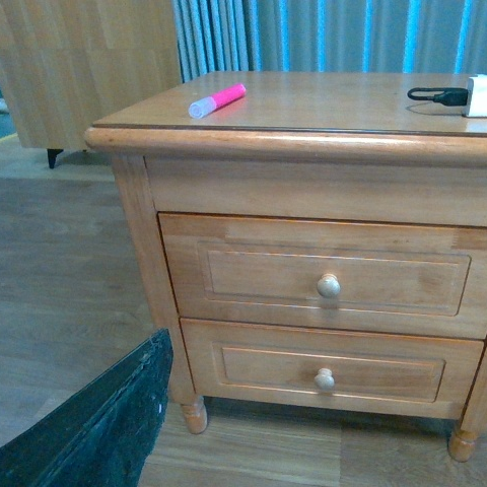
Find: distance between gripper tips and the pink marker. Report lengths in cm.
37.1 centimeters.

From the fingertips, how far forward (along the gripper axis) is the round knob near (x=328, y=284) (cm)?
28.3 centimeters.

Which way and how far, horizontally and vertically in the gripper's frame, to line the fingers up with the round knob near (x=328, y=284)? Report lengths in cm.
2.4 centimeters right and 18.3 centimeters down.

